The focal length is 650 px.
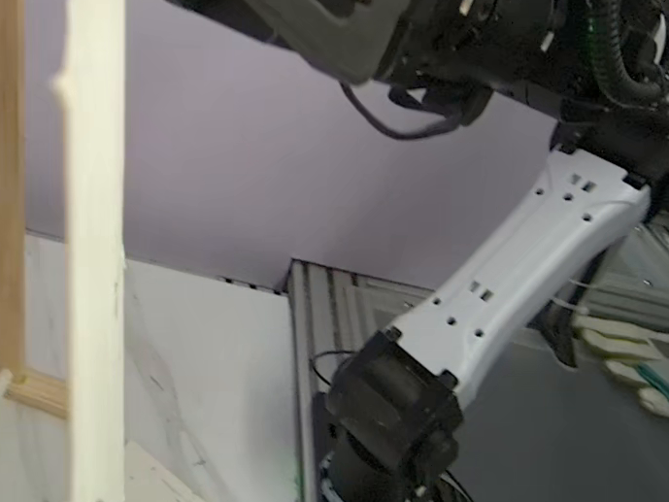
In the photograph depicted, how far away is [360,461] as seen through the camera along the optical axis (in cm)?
56.9

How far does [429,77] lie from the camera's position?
0.958ft

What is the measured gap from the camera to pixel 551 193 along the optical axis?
0.566 m

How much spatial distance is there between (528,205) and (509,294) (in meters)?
0.071

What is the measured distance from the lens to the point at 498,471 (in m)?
0.717

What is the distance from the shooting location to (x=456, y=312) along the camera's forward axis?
0.550m

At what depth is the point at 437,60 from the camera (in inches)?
11.11

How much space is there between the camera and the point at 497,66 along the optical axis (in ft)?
1.000

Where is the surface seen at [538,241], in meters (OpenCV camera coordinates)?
(0.133, -0.010, 0.556)

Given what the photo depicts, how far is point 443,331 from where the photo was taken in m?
0.545

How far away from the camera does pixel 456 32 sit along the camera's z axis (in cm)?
27.6

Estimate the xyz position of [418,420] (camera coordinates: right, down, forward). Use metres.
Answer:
(0.049, 0.108, 0.516)

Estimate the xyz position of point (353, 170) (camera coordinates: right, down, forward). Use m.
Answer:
(0.015, -0.089, 0.817)
